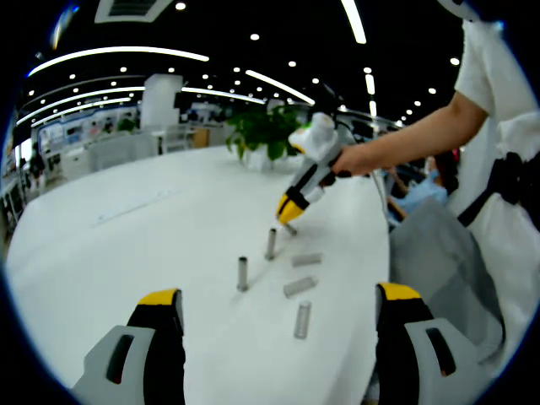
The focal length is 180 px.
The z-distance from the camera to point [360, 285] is 253 mm.
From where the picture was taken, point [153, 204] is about 393 mm away.
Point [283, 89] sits 4983 mm from the camera.
